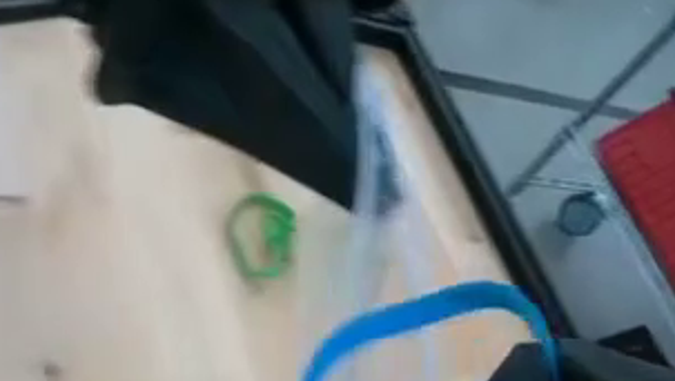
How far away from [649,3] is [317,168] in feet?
12.985

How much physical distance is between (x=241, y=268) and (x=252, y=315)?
0.031 metres

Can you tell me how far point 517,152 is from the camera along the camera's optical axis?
2.081 m

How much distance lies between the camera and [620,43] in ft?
10.186

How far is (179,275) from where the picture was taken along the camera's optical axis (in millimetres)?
409

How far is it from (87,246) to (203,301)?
0.063 m

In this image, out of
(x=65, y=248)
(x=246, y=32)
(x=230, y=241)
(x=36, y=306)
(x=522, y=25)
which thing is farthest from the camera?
(x=522, y=25)

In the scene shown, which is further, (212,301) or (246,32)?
(212,301)

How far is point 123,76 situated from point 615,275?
75.06 inches

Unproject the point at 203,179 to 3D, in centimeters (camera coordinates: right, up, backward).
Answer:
(-7.7, 0.6, -46.1)

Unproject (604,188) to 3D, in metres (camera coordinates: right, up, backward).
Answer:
(0.552, 0.007, -1.426)

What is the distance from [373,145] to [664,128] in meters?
1.373

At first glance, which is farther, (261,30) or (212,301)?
(212,301)

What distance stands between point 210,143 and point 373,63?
20.4 centimetres

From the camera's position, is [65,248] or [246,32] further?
[65,248]

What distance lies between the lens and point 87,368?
35.4 centimetres

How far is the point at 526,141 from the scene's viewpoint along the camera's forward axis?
213.9 centimetres

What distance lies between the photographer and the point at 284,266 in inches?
17.56

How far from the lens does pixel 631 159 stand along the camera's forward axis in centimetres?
140.0

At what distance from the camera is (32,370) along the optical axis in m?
0.342

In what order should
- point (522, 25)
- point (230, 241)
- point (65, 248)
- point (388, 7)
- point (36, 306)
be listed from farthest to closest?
point (522, 25)
point (230, 241)
point (65, 248)
point (36, 306)
point (388, 7)

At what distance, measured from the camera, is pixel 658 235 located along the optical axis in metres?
1.325

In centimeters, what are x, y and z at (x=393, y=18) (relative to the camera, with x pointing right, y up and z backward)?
(5.2, 15.1, -65.2)
